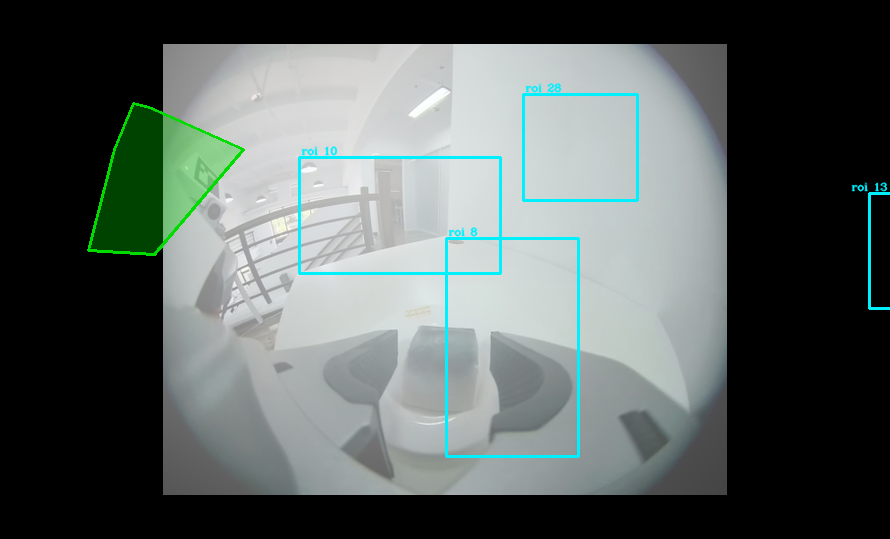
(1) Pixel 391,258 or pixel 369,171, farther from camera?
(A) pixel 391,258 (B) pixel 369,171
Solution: B
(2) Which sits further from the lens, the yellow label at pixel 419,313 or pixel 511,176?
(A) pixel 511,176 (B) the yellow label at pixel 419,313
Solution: A
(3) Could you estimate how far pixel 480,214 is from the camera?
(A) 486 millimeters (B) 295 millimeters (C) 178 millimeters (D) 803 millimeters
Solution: A
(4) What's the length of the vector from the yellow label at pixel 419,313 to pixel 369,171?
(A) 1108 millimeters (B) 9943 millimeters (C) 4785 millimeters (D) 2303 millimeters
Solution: C
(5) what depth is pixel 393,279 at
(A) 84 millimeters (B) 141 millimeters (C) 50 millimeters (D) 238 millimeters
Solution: D
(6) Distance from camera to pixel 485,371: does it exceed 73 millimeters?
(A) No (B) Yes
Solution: B
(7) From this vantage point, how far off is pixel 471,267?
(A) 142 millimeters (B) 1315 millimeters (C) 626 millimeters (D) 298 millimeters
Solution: D
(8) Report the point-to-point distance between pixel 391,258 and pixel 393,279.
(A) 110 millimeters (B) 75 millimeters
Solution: A
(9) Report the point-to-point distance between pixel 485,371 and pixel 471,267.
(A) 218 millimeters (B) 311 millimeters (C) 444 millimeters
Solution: A
